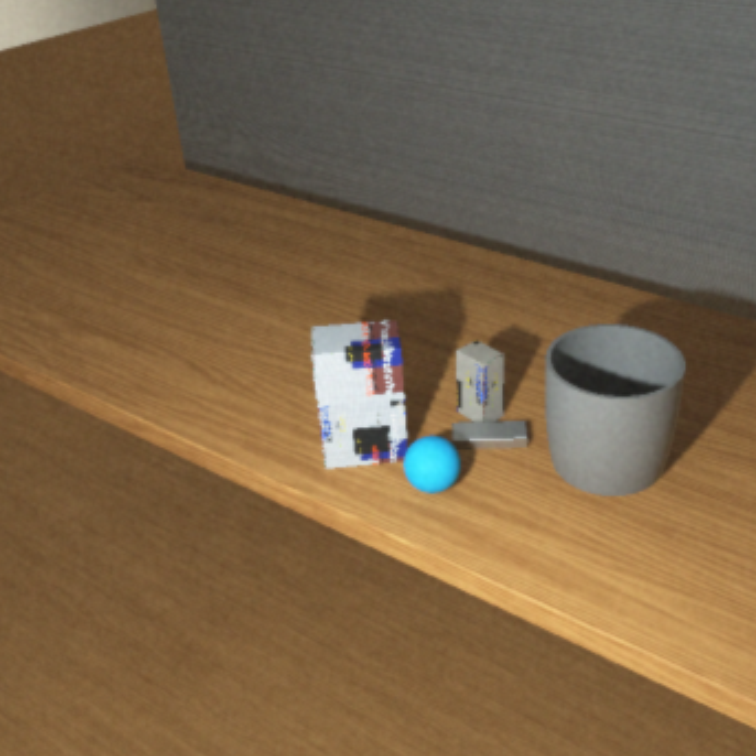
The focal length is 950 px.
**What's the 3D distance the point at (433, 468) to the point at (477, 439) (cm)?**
10

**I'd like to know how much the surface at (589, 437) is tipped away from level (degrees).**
88

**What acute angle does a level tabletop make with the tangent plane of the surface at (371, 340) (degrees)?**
2

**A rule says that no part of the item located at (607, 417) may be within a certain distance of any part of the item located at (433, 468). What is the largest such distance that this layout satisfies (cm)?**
9

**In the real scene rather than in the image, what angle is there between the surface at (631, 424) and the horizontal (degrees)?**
89

